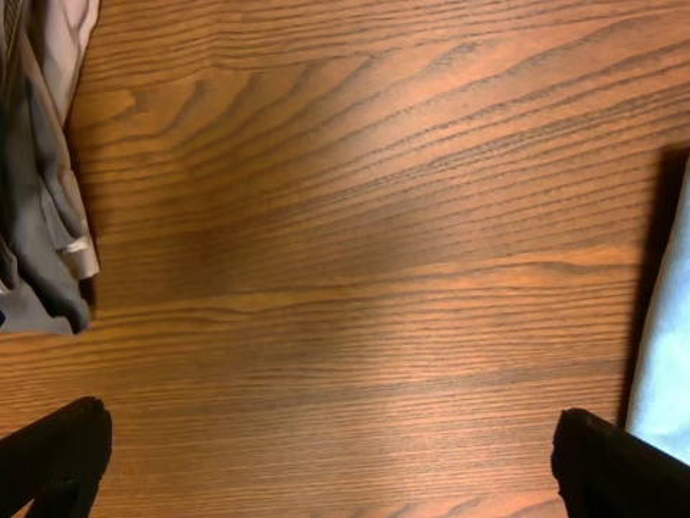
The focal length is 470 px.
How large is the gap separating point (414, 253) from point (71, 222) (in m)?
0.18

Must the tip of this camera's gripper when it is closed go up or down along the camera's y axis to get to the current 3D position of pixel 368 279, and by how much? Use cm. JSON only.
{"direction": "up", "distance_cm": 2.2}

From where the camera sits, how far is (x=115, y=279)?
27.7 centimetres

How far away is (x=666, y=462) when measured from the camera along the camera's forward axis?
0.230 feet

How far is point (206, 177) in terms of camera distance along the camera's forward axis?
0.26 metres

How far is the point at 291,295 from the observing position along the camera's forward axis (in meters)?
0.28

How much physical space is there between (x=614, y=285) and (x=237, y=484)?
10.64 inches

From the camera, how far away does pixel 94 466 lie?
0.09 m

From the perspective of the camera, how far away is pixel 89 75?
0.25 metres

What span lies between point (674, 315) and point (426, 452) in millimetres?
169

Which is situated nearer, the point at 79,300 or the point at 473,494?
the point at 79,300

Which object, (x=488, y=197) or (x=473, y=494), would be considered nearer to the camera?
(x=488, y=197)

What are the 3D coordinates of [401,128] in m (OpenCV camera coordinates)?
(0.031, -0.071, 0.257)

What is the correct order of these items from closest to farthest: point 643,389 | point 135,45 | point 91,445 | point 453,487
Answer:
point 91,445
point 135,45
point 643,389
point 453,487

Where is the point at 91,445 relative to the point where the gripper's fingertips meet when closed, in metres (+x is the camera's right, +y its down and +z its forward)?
(-0.046, 0.002, -0.007)

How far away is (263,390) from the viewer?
29.4cm

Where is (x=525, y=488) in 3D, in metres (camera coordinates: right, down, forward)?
(0.120, 0.153, 0.311)

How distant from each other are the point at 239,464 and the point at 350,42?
268 millimetres

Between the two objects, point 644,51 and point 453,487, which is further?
point 453,487

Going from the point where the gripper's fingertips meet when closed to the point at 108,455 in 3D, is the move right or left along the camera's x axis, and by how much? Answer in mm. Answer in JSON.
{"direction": "left", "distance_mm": 47}

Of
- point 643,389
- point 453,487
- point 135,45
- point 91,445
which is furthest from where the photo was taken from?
point 453,487

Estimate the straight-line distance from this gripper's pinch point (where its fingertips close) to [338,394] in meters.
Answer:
0.21

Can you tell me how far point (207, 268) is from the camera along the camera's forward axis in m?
0.28

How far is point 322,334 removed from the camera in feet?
0.94

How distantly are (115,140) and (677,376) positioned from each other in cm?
36.2

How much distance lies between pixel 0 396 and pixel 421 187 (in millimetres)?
298

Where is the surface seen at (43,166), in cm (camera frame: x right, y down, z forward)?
(-14.0, -4.3, 21.2)
